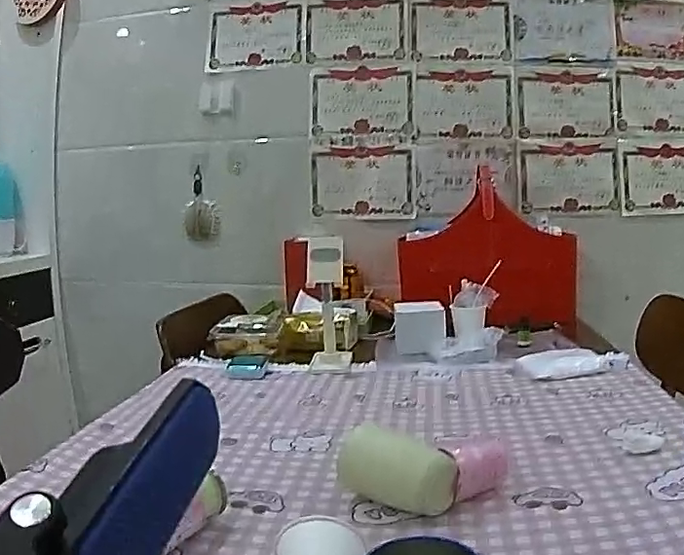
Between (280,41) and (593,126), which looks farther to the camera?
(280,41)

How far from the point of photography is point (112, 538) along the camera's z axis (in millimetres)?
80

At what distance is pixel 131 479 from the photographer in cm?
8.9

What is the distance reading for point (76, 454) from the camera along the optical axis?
694mm

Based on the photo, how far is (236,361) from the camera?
107.7 cm

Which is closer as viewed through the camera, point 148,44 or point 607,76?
point 607,76

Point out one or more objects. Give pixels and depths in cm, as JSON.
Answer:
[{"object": "red holder", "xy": [541, 274], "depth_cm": 130.5}, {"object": "pale green cup", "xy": [397, 467], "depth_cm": 54.8}]

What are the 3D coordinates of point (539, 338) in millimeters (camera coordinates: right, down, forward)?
(397, 129, 1181)

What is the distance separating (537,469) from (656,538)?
0.185m

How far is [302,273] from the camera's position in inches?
56.92

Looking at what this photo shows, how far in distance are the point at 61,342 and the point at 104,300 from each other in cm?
22.0

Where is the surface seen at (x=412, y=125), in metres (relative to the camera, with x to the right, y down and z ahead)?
(0.178, -0.393, 1.518)

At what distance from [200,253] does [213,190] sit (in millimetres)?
179

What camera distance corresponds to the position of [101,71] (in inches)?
64.83

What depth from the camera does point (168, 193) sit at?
165.4cm

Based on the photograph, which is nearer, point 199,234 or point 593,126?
point 593,126

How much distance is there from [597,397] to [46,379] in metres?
1.549

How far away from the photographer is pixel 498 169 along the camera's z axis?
1495 millimetres
